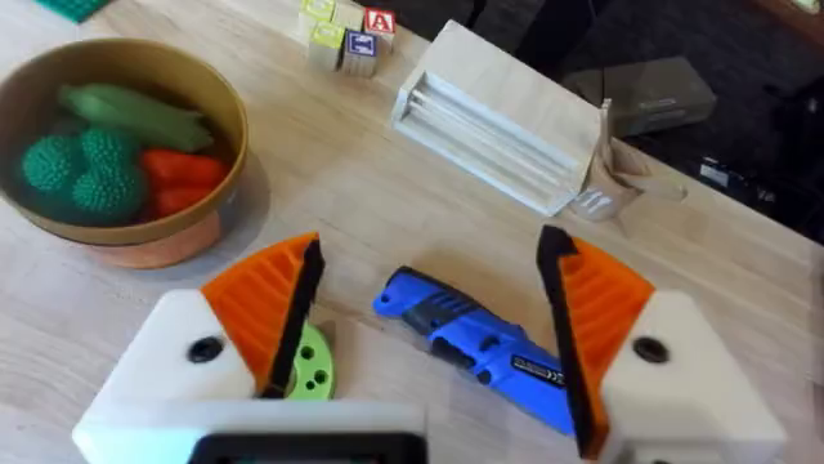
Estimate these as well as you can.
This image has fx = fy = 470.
est. length of the pale wooden box - 183 millimetres
gripper opening for the pale wooden box - 118 millimetres
further back: the tan bucket or the blue screwdriver - The blue screwdriver
the pale wooden box depth from viewpoint - 434 millimetres
